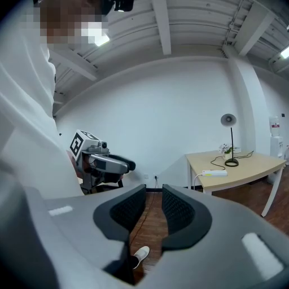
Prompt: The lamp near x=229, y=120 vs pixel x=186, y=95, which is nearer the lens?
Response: the lamp near x=229, y=120

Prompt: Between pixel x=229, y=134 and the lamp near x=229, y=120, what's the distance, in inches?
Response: about 33.3 inches

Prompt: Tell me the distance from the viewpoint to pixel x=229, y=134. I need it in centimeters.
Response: about 104.1 centimeters

